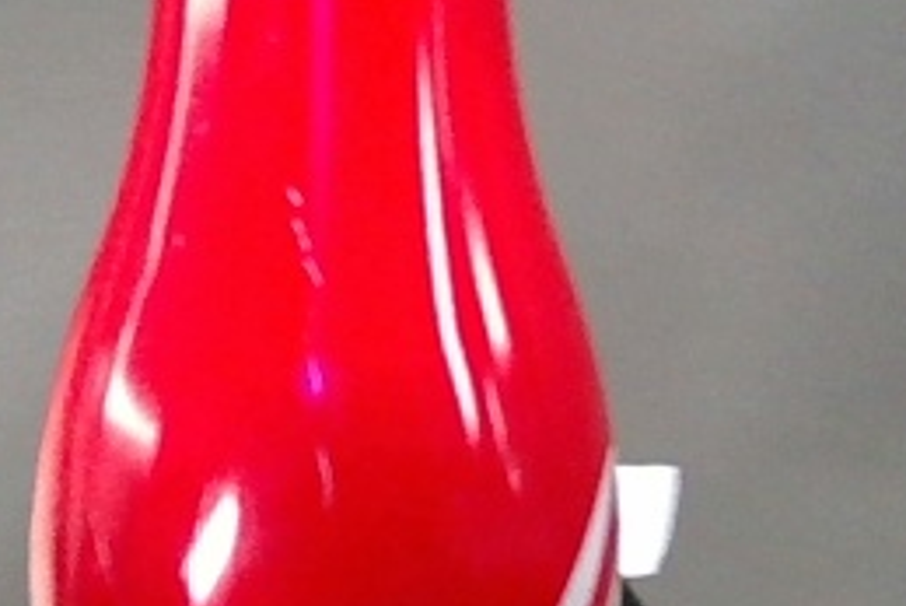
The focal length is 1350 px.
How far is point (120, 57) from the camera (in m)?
0.33
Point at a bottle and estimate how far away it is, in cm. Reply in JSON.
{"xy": [323, 492], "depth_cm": 9.1}
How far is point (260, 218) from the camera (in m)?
0.09
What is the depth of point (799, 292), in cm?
33.0
